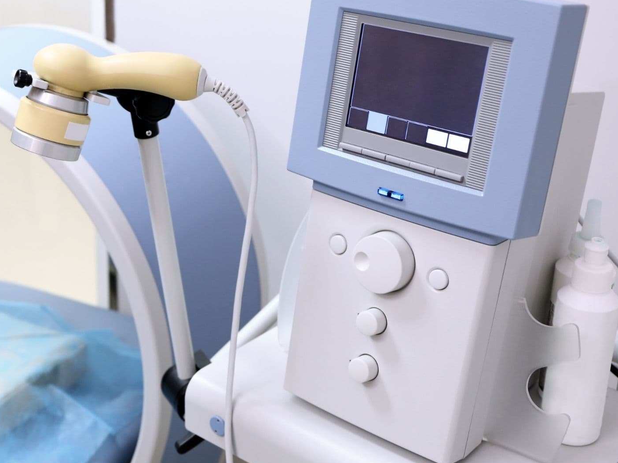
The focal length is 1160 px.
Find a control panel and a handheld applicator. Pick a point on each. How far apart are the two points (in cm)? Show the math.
Control panel: at (392, 326), depth ≈ 91.8 cm
Handheld applicator: at (82, 83), depth ≈ 93.7 cm
Gap in the image plane ≈ 31.4 cm
Depth gap = 93.7 - 91.8 = 1.9 cm
Straight-line distance = √(gap in the image plane² + depth gap²) = √(31.4² + 1.9²) = 31.5 cm
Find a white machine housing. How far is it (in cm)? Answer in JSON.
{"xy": [431, 202], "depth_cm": 86.3}
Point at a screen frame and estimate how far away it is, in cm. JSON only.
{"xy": [515, 120], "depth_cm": 81.2}
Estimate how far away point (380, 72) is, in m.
0.877
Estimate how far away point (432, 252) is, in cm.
88.3
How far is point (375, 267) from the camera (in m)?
0.896
